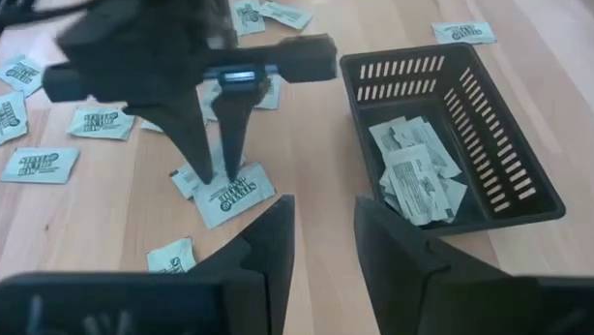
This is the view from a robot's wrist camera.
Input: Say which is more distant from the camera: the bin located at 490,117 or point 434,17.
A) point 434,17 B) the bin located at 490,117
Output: A
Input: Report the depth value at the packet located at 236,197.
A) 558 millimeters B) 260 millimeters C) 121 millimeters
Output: B
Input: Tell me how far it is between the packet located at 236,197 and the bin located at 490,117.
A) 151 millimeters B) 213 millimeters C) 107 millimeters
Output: B
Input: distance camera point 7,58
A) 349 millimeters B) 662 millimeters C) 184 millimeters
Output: A
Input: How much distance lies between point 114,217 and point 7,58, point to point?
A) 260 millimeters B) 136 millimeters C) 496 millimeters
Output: A
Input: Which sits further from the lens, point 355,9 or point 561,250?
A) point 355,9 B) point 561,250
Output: A
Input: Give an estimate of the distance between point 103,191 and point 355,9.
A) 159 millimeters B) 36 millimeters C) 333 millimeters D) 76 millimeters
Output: C
